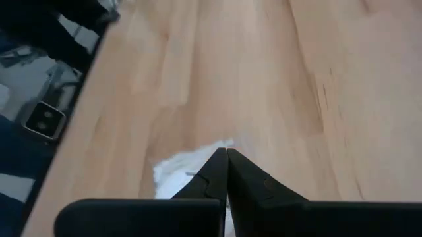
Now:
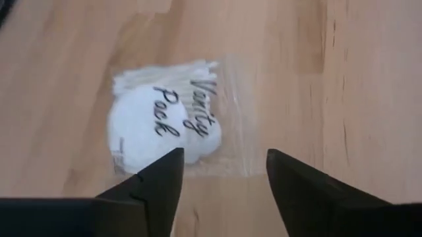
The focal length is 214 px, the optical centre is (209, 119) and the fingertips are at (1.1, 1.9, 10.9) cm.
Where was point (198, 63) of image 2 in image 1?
[217, 143]
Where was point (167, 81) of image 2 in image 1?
[195, 163]
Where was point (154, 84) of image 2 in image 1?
[186, 169]
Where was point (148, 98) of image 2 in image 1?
[182, 182]
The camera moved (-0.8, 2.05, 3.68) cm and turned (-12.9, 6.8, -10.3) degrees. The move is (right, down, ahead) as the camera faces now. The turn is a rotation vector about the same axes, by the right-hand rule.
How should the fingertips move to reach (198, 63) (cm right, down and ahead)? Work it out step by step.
Same point in image 1: (217, 143)
Lens distortion: small
Without the rotation = (217, 143) rotated by (12.9, -6.8, 10.3) degrees = (192, 94)
Disparity in y = 94 - 63 = 31 px
Pixels from centre = 94 - 119 = -25 px
Depth = (focal length × move down - pixels from centre × move ahead) / disparity = (214 × 2.05 - (-25) × 3.68) / 31 = (438.7 - (-92)) / 31 = 530.7 / 31 = 17.1 cm
Right of the camera = (x - centre x) × depth / focal length = (198 - 209) × 17.1 / 214 = -0.9 cm
Down from the camera = (y - centre y) × depth / focal length = (63 - 119) × 17.1 / 214 = -4.5 cm
From the fingertips = (right, down, depth) - fingertips = (-0.9, -4.5, 17.1) - (1.1, 1.9, 10.9) = (-2.0, -6.4, 6.2) cm
Between the fingers? no
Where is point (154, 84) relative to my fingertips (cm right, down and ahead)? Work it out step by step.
Same point in image 1: (186, 169)
Lens distortion: small
Without the rotation = (186, 169) rotated by (12.9, -6.8, 10.3) degrees = (156, 114)
Disparity in y = 114 - 84 = 30 px
Pixels from centre = 114 - 119 = -5 px
Depth = (focal length × move down - pixels from centre × move ahead) / disparity = (214 × 2.05 - (-5) × 3.68) / 30 = (438.7 - (-18.4)) / 30 = 457.1 / 30 = 15.2 cm
Right of the camera = (x - centre x) × depth / focal length = (154 - 209) × 15.2 / 214 = -3.9 cm
Down from the camera = (y - centre y) × depth / focal length = (84 - 119) × 15.2 / 214 = -2.5 cm
From the fingertips = (right, down, depth) - fingertips = (-3.9, -2.5, 15.2) - (1.1, 1.9, 10.9) = (-5.0, -4.4, 4.3) cm
Between the fingers? no
